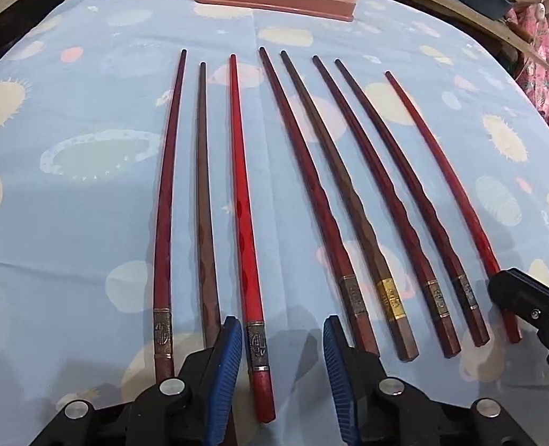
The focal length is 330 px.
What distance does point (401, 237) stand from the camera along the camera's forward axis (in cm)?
16.9

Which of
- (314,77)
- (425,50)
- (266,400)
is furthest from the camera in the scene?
(425,50)

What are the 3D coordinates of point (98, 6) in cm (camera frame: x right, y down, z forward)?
(-19.8, -24.6, 26.9)

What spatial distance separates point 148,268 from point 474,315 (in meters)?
0.17

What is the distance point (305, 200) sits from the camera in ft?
0.56

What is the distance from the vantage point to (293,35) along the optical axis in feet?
0.90

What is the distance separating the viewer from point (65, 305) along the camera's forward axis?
117mm

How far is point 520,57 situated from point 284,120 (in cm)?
103.0

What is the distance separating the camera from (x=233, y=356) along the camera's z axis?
0.334ft

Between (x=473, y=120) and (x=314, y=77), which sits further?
(x=473, y=120)

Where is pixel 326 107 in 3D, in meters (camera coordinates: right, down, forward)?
(0.036, -0.081, 0.218)

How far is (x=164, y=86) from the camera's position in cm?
20.1

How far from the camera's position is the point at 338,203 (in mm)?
173

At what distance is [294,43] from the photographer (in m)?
0.27

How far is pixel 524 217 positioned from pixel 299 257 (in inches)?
7.80

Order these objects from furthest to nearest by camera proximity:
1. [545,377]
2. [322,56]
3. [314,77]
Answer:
[322,56]
[314,77]
[545,377]

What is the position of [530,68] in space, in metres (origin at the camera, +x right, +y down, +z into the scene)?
(0.800, -0.502, 0.708)

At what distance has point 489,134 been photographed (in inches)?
10.19

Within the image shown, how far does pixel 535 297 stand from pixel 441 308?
56mm

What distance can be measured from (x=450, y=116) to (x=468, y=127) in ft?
0.07

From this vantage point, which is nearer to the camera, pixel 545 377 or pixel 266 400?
pixel 266 400

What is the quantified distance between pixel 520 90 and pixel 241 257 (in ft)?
1.76

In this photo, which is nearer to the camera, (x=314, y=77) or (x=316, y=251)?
(x=316, y=251)
